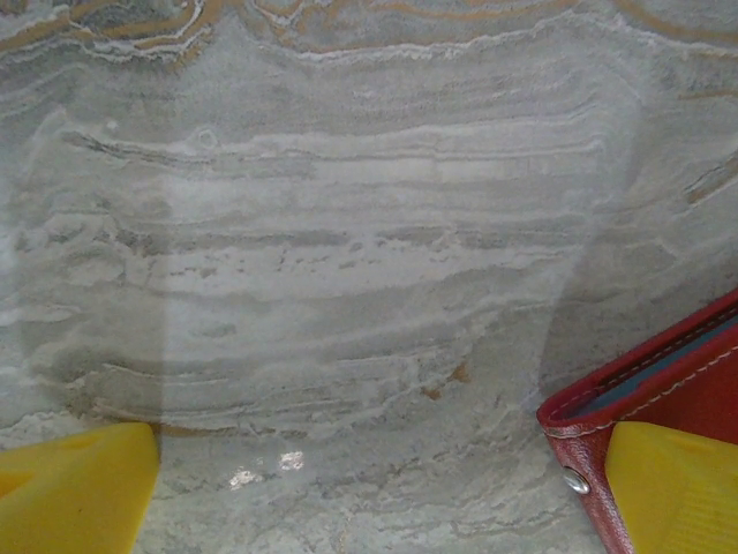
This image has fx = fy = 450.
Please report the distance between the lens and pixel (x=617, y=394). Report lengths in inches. Approximately 3.8 inches.
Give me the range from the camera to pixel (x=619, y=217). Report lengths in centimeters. 10.1 centimeters, roughly.
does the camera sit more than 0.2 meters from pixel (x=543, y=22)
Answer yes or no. no
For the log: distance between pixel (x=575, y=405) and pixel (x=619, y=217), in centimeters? The distance is about 4.3 centimeters.
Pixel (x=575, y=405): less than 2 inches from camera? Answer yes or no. no
